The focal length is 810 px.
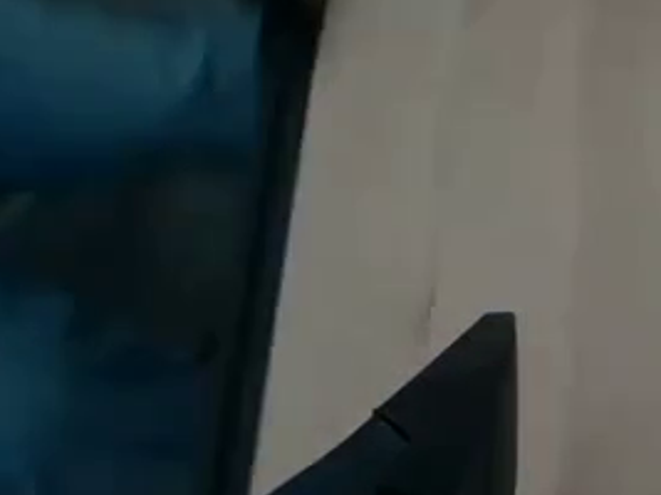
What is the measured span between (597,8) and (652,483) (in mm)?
172

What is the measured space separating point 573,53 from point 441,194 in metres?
0.073

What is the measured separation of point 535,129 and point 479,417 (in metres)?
0.228

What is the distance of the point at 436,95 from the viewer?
11.87 inches

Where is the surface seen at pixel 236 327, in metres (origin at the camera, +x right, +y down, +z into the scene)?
(-0.032, 0.028, 0.305)

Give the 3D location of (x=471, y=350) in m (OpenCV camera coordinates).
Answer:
(0.016, 0.012, 0.090)

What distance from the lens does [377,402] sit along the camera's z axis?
282 millimetres

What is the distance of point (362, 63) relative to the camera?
315 mm

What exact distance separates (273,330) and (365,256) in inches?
1.64

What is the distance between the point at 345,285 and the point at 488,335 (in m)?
0.203

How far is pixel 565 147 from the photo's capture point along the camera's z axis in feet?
0.919

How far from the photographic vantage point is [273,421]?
0.293 meters

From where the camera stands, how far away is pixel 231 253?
1.026ft

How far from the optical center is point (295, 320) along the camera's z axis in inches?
11.76

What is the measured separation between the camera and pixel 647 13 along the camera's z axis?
281mm

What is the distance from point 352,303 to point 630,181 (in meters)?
0.107

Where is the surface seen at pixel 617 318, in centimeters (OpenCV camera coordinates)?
(9.6, 2.4, 26.0)

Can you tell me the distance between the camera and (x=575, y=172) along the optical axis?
0.277 meters
